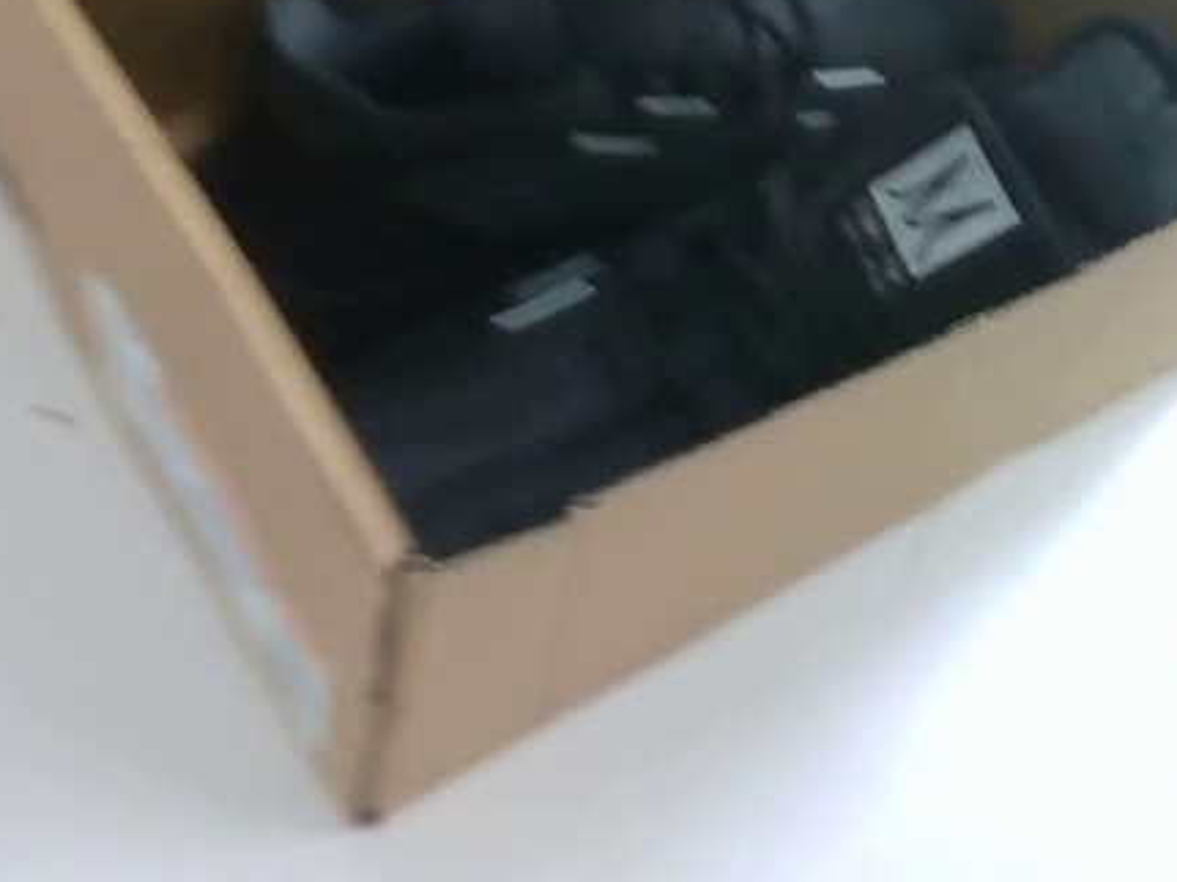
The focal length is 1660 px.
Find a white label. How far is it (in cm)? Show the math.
Pixel: (945, 204)
Edge pixels: (889, 232), (995, 173)
Size in pixels = sqrt((995 - 889)^2 + (232 - 173)^2) = 121 px
Physical size ≈ 2.9 cm
Distance from the camera = focal length * physical size / size in pixels = 1660 * 2.9 / 121 = 39.8 cm
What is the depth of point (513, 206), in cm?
41.1
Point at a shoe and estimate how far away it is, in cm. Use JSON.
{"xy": [625, 58], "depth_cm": 42.2}
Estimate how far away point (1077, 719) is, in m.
0.430
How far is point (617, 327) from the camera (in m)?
0.413
